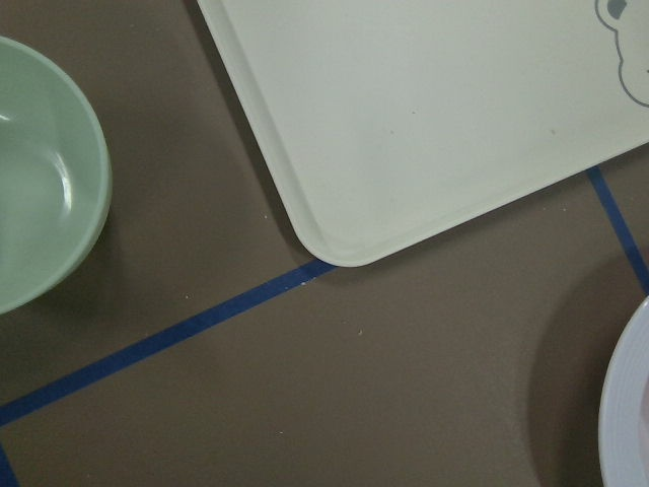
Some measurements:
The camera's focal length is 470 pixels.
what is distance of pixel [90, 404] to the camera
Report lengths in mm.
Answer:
around 259 mm
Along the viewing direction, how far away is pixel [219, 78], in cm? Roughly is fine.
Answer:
around 28 cm
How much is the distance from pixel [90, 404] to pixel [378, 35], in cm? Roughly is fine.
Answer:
around 28 cm
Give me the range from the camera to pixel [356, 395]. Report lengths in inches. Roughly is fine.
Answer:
around 11 in
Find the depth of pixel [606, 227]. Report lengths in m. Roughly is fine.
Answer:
around 0.31 m
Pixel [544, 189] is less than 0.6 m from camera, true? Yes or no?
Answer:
yes
